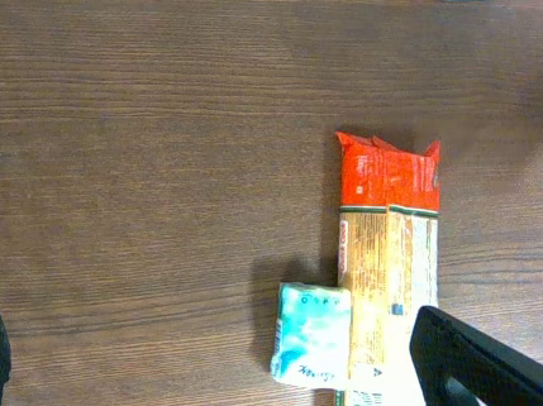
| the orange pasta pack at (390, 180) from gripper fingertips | 28.1 cm |
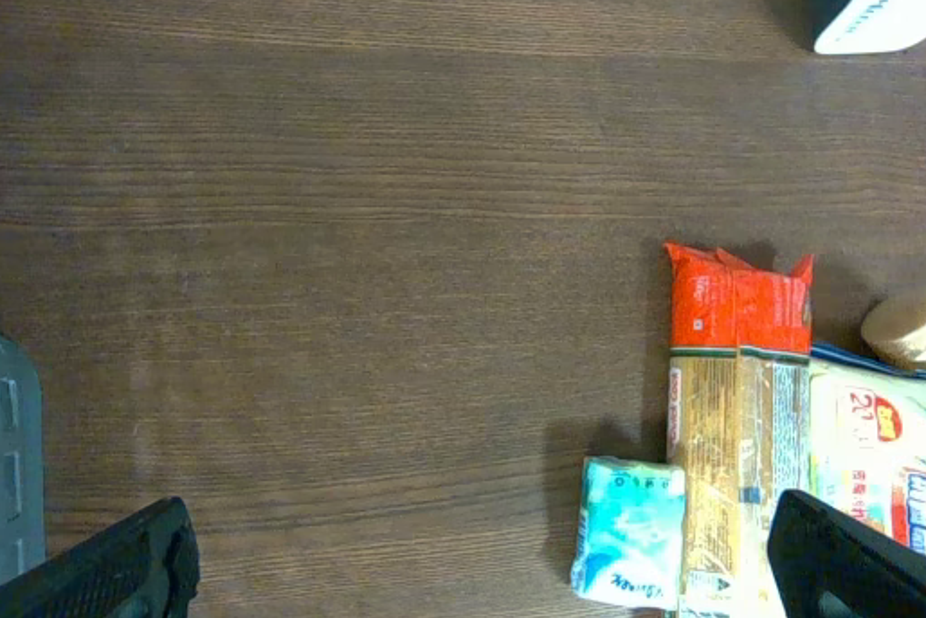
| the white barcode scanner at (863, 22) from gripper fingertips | 42.8 cm |
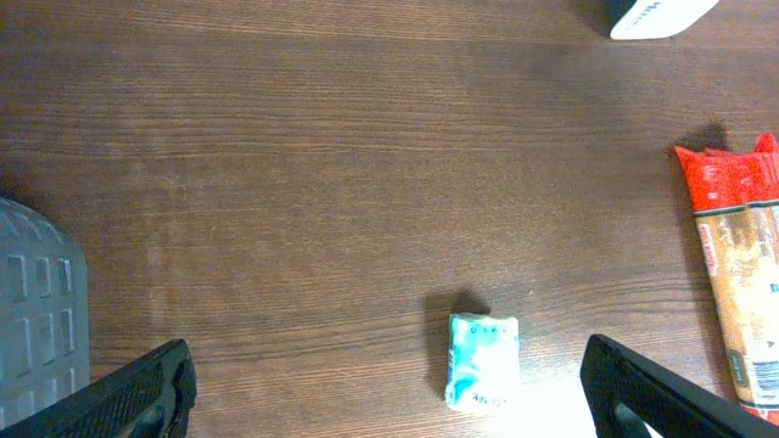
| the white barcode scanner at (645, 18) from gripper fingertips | 43.0 cm |
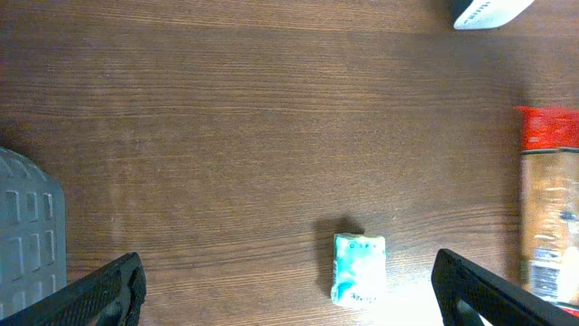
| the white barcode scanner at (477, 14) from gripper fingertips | 42.7 cm |
